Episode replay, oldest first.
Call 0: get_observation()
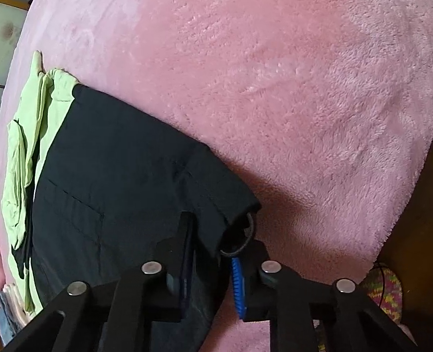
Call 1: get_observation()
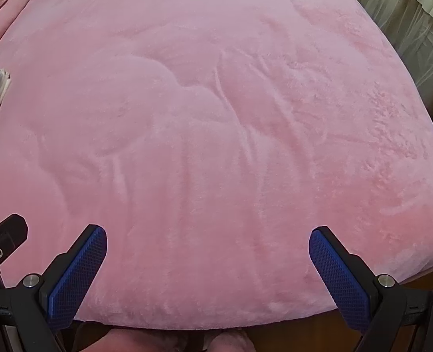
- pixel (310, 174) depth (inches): 21
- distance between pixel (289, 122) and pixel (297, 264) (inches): 13
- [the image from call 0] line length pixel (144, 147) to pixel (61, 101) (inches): 9
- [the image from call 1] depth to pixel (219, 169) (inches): 21
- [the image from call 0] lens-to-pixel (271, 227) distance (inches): 5
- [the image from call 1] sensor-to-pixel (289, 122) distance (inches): 22
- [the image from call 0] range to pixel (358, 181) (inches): 4
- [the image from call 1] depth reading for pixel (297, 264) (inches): 18
